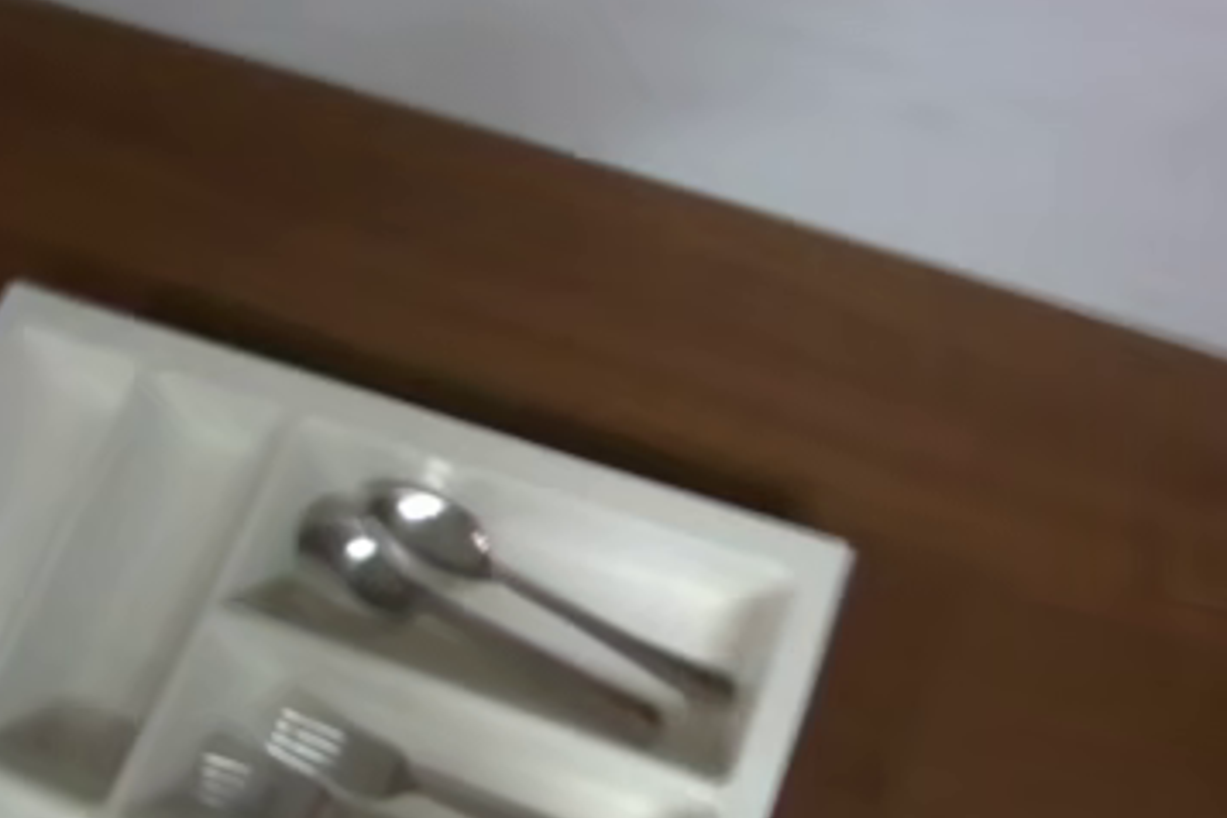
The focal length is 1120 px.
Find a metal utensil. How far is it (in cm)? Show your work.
Position in the image: (431, 524)
Edges: (366, 488), (720, 700)
Size in pixels = √((720 - 366)² + (700 - 488)²) = 413 px
True size ≈ 19.3 cm
Distance = focal length × true size / size in pixels = 1120 × 19.3 / 413 = 52.3 cm
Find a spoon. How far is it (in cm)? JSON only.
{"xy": [355, 568], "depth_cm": 51.8}
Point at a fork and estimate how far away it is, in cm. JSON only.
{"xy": [256, 792], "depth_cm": 51.2}
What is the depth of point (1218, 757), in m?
0.49
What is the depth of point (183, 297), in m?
0.61
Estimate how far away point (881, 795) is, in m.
0.49
